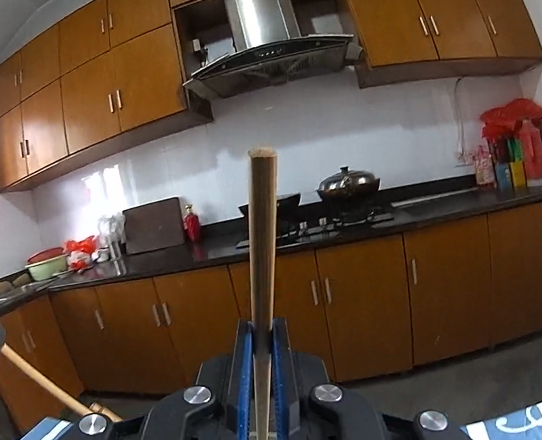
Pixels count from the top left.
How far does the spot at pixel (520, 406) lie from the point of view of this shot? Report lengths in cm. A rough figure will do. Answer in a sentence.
From where the picture was taken, the spot at pixel (520, 406) is about 94 centimetres away.
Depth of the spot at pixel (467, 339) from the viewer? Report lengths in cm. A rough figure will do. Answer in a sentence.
The spot at pixel (467, 339) appears at a camera distance of 135 centimetres.
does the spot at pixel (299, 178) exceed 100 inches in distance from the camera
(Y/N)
N
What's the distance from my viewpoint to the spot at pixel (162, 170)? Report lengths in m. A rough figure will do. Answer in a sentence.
The spot at pixel (162, 170) lies at roughly 2.05 metres from the camera.
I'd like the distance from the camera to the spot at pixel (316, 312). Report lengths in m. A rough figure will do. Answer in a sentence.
The spot at pixel (316, 312) sits 1.43 metres from the camera.
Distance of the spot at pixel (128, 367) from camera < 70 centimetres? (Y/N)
N
